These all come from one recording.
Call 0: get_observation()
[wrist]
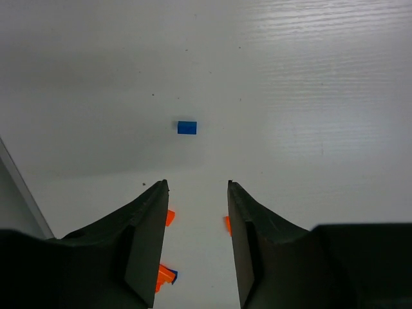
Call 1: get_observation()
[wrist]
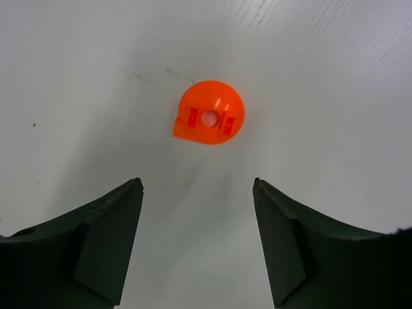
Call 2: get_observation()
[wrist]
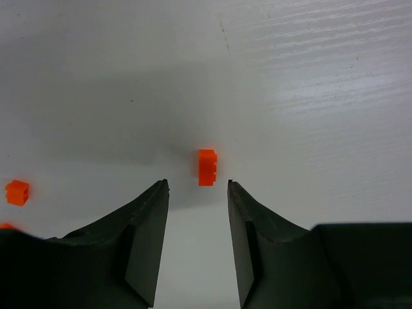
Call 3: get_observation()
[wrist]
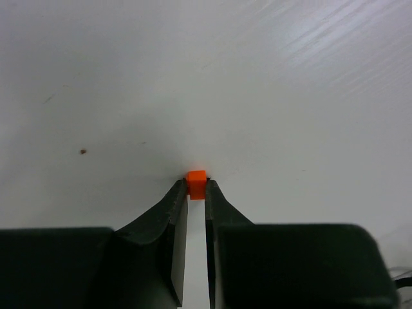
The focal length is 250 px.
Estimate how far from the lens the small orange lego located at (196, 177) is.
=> 14.3cm
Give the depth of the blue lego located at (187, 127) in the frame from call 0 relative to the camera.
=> 20.7cm
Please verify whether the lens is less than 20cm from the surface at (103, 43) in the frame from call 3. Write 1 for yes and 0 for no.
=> 1
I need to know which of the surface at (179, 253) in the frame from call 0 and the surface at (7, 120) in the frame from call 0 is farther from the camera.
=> the surface at (179, 253) in the frame from call 0
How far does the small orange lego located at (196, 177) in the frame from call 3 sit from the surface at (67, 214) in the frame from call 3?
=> 8.1cm
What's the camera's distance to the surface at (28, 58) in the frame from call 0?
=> 18.3cm
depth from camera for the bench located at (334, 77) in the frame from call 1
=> 16.6cm
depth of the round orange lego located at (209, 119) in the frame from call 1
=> 17.8cm
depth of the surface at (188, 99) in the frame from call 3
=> 12.0cm
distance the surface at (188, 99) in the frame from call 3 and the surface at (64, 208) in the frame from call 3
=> 9.8cm
